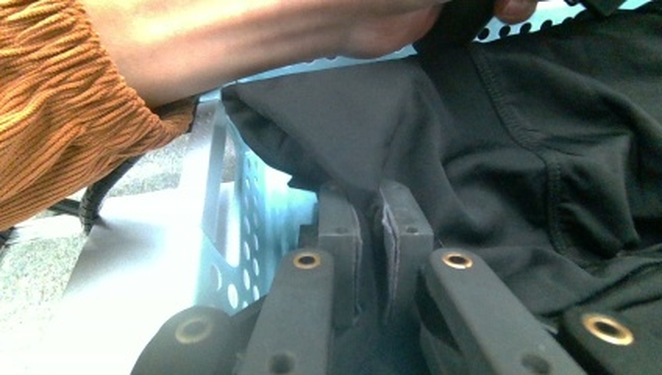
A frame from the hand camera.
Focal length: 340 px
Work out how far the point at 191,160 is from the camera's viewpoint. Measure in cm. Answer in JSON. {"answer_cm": 14.1}
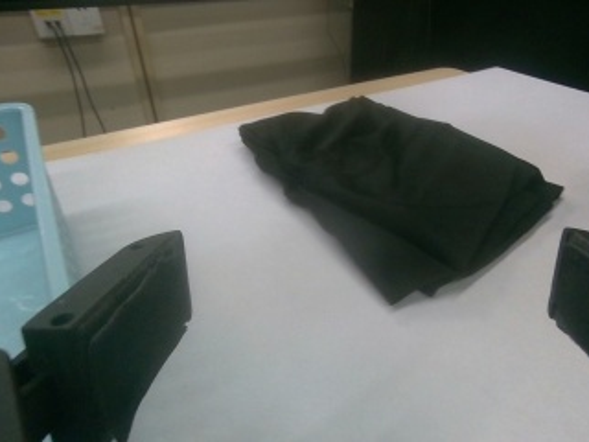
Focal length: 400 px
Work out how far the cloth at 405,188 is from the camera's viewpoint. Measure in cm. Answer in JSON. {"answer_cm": 29.8}
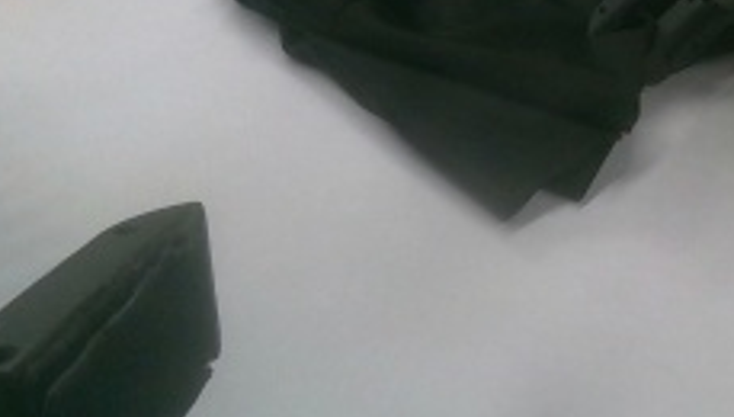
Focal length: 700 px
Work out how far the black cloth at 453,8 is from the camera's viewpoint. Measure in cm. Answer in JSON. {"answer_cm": 27.9}
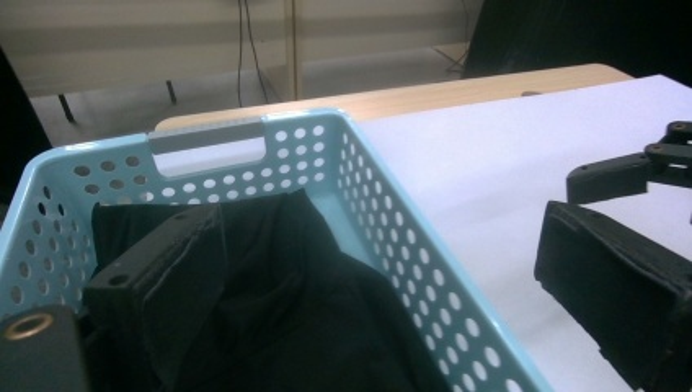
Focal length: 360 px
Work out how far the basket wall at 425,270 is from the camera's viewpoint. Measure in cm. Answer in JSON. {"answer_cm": 20.1}
